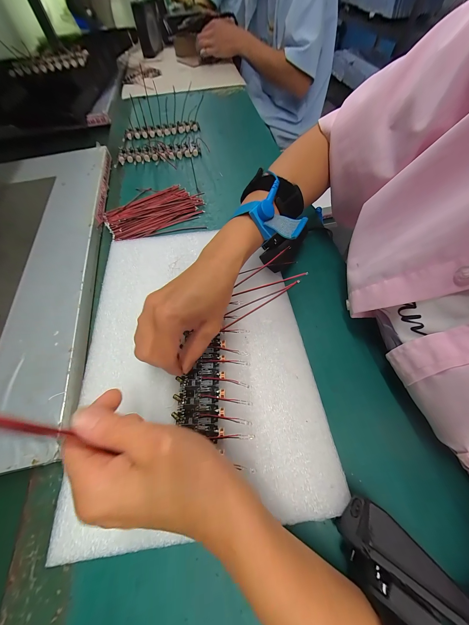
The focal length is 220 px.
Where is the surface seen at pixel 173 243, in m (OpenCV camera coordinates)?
(-0.083, -0.094, 0.299)

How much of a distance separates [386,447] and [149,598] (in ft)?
0.683

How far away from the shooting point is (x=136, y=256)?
0.959 feet

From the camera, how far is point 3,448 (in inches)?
6.90

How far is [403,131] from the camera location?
7.19 inches

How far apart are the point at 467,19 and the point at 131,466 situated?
344 mm

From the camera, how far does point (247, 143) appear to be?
2.557 ft

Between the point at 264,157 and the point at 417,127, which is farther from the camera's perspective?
the point at 264,157

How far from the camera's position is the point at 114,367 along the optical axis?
21.8cm

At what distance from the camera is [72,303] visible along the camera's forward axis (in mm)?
246

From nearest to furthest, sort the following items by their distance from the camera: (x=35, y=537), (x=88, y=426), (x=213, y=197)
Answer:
(x=88, y=426), (x=35, y=537), (x=213, y=197)

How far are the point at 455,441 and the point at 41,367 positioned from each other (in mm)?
343

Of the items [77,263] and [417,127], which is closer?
[417,127]

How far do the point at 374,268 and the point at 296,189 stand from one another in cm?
10.9

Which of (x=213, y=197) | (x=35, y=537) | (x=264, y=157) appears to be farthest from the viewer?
(x=264, y=157)

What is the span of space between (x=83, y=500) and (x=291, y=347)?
18.2 cm

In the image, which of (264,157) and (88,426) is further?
(264,157)

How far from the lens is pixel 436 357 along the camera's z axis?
0.158 metres

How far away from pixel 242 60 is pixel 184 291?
1130 millimetres

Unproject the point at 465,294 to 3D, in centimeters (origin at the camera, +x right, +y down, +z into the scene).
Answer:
(16.6, -1.3, 15.7)

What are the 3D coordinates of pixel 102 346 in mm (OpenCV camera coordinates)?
(-138, 35, 229)

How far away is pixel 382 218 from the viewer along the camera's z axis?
0.639ft

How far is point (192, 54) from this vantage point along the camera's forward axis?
779 millimetres
